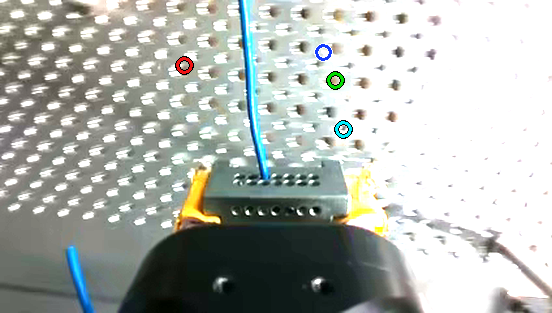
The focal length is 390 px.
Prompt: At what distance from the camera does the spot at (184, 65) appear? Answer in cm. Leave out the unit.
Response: 26.6

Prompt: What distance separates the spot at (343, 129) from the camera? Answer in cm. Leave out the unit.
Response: 26.3

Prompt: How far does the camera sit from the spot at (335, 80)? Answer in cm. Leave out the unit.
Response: 25.6

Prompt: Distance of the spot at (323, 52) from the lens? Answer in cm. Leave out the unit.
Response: 25.3

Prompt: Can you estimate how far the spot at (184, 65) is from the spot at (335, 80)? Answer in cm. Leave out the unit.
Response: 10.2

